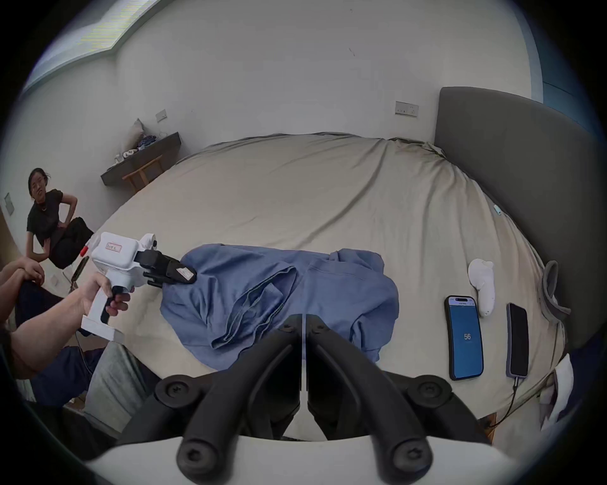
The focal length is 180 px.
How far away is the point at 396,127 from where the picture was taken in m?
1.031

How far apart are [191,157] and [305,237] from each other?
4.497ft

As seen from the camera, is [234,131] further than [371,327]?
Yes

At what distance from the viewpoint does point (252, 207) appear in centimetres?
48.8

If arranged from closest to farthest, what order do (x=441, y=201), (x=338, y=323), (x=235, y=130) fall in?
(x=338, y=323) < (x=441, y=201) < (x=235, y=130)

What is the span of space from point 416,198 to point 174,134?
2.016 m

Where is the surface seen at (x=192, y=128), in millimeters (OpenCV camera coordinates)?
(-1050, -1077, 1262)

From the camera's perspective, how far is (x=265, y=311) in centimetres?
24.3

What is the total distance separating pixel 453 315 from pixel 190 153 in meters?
2.135

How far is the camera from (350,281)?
0.764ft

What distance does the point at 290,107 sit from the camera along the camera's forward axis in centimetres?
108.8

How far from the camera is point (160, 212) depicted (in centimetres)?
55.3

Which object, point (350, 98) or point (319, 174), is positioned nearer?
point (319, 174)

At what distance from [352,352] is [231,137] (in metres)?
1.703

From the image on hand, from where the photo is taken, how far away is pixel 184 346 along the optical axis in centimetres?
21.8

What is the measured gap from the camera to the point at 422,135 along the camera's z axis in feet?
3.303

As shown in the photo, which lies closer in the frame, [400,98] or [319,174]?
[319,174]

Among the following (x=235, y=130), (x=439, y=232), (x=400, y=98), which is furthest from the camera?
(x=235, y=130)

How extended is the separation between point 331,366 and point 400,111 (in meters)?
1.487

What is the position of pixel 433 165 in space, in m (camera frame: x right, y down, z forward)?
(0.655, -0.390, 0.697)

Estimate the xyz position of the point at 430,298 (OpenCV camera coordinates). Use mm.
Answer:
(222, 97, 253)

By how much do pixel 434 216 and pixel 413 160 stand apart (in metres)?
0.514

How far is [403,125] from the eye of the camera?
100.5 centimetres
